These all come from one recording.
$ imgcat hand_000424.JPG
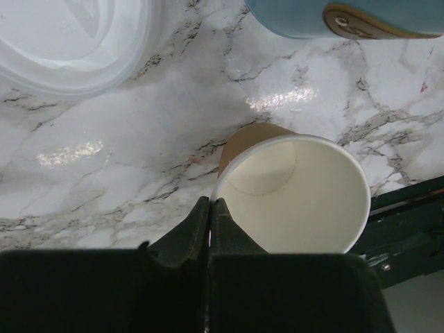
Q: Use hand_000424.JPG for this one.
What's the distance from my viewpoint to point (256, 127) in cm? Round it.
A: 21 cm
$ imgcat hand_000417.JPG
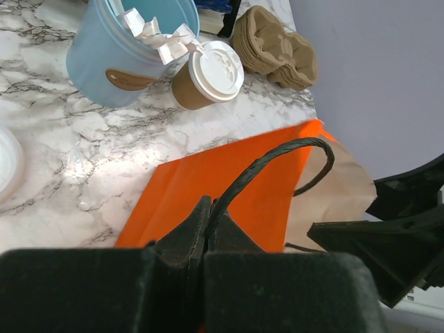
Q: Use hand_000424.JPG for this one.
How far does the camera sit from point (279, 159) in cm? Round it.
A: 21 cm
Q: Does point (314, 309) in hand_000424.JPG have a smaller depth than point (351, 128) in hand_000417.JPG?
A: yes
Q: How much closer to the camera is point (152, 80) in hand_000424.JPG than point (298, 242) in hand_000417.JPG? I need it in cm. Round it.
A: 6 cm
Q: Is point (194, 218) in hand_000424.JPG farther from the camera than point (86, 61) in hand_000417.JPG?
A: no
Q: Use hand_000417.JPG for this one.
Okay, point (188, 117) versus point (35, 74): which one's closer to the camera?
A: point (35, 74)
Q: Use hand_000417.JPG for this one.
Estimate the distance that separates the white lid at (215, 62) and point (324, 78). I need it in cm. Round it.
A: 46 cm
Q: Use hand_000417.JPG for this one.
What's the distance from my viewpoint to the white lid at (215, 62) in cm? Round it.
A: 38 cm
